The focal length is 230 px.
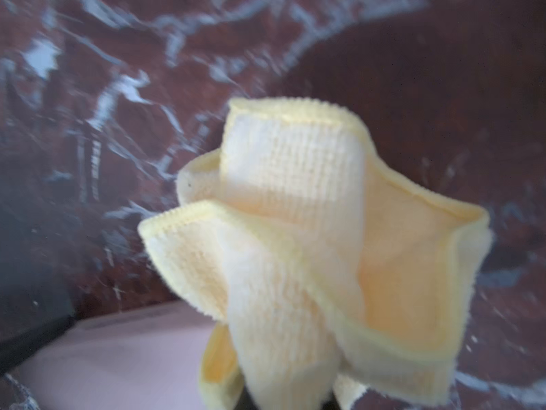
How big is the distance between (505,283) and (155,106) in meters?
0.17

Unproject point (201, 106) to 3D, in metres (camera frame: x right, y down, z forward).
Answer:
(-0.032, -0.042, 0.106)

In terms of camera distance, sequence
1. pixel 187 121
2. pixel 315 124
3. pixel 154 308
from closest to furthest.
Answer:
1. pixel 315 124
2. pixel 187 121
3. pixel 154 308

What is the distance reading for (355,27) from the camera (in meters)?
0.08

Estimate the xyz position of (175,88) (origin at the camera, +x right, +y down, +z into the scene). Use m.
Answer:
(-0.044, -0.049, 0.108)

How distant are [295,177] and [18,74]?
165 millimetres

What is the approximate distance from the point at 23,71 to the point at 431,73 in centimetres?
19.4

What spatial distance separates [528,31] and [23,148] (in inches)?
9.45

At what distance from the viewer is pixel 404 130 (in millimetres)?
86

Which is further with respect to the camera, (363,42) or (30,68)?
(30,68)

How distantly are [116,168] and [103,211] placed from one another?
0.093 feet

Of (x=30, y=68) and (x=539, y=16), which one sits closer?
(x=539, y=16)

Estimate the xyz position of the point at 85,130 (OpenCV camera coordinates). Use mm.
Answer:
(-98, -37, 127)

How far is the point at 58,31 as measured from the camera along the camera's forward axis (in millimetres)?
116

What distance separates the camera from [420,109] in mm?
83

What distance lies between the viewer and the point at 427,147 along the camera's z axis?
0.281 feet

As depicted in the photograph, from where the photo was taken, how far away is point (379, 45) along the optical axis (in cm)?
8.2

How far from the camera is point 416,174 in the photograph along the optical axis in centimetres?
8.9

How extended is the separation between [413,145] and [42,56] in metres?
0.18

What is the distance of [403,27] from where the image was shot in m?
0.08

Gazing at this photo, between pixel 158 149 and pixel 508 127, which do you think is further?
pixel 158 149

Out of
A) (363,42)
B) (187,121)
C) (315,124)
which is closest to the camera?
(315,124)

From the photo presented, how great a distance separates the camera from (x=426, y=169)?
3.45 inches
